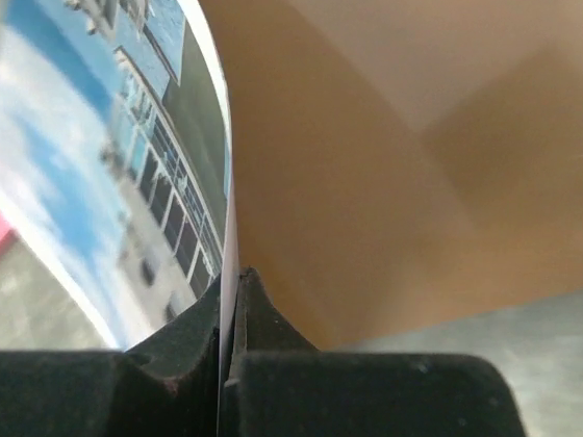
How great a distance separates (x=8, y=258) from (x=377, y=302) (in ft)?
1.252

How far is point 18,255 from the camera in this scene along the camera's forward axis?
0.423 m

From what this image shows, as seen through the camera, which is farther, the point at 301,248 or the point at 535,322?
the point at 301,248

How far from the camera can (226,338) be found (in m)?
0.086

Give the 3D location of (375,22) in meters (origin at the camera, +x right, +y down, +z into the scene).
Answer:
(0.043, -0.102, 0.237)

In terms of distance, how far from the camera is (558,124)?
0.199 meters

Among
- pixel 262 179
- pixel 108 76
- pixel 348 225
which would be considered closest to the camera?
pixel 108 76

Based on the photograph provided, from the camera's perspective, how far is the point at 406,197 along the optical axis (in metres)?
0.231

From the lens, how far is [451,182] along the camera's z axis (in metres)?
0.221

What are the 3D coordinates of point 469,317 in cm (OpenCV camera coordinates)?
(8.3, 4.7, 21.9)

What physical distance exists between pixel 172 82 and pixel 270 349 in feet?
0.493

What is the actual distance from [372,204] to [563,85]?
3.82 inches

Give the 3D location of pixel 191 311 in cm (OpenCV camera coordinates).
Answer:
(-2.3, 2.1, 10.0)

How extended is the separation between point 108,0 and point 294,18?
4.27 inches

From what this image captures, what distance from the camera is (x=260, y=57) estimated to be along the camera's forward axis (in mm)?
272

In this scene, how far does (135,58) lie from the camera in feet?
0.641

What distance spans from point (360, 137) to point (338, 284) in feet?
0.262

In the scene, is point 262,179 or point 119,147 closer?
point 119,147

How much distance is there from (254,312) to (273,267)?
6.77 inches

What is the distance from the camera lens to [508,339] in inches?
8.39

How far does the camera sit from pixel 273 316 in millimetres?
99

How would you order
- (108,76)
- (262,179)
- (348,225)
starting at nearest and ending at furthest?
(108,76) < (348,225) < (262,179)

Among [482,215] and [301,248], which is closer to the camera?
[482,215]
